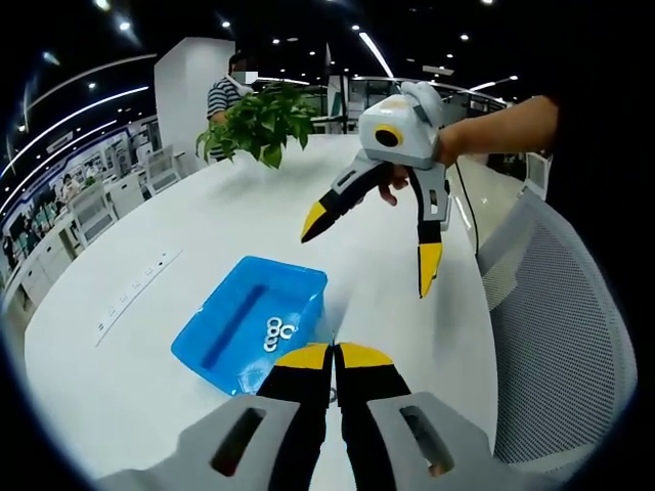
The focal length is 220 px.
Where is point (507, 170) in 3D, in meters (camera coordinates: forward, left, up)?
(3.563, -4.084, 1.786)

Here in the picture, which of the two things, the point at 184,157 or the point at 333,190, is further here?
the point at 184,157

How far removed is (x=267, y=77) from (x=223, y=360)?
5723mm

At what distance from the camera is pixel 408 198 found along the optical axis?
545 mm

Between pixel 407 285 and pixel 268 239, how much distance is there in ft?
0.870

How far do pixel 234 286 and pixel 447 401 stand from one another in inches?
11.36

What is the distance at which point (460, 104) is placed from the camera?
13.162 feet

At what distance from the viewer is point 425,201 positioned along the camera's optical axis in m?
0.191

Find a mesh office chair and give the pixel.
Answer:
[563, 308]

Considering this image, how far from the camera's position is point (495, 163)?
370.7 cm

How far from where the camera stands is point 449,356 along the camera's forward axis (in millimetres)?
202

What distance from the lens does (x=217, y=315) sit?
8.97 inches

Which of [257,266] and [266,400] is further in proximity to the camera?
[257,266]

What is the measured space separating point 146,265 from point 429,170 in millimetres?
539

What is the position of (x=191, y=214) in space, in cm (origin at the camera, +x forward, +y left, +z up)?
(52.6, 40.5, 9.4)

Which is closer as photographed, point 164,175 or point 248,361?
point 248,361

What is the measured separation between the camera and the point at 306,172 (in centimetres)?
74.9

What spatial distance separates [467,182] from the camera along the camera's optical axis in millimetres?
3012
